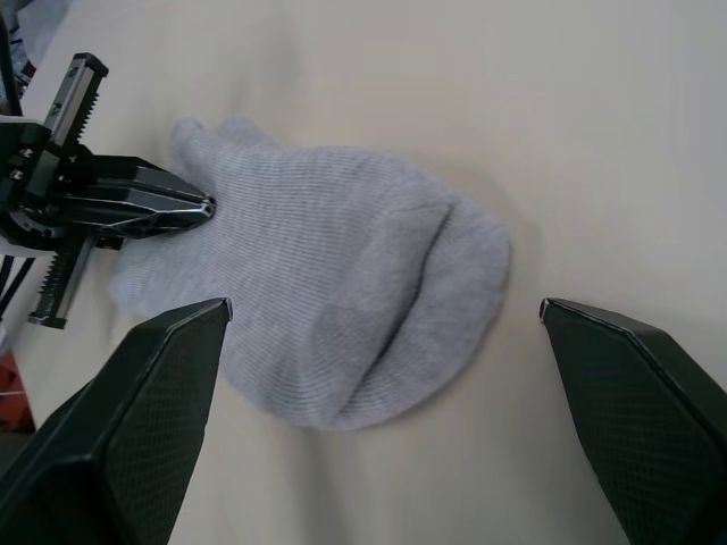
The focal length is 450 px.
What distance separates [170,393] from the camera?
0.229ft

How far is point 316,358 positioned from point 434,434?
0.037m

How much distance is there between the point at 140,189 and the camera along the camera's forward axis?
0.176m

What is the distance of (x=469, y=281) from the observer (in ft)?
0.351

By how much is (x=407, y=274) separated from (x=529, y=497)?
0.055m

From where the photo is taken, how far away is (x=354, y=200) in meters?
0.124

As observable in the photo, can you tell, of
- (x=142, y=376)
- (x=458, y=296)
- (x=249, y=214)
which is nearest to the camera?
(x=142, y=376)

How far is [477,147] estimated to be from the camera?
0.117m

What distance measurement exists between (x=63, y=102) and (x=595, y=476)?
23.1 centimetres

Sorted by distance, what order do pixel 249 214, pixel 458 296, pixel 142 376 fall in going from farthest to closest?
pixel 249 214, pixel 458 296, pixel 142 376

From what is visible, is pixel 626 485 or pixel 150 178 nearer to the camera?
pixel 626 485

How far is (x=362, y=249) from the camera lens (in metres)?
0.117

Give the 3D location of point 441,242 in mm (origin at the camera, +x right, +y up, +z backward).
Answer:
(19, 7, -111)

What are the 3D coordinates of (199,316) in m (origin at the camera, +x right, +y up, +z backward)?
(-0.032, -0.009, -0.088)

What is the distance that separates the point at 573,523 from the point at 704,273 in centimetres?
5.3

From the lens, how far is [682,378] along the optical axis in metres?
0.063

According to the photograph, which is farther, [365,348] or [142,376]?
[365,348]

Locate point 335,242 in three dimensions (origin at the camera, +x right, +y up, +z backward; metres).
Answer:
(-0.008, 0.008, -0.126)

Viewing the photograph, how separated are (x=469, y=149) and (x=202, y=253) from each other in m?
0.110

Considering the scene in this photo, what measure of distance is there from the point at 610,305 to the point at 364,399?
0.062m

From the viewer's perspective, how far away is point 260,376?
5.23 inches

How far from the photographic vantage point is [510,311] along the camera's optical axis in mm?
103

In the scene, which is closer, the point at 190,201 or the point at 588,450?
the point at 588,450
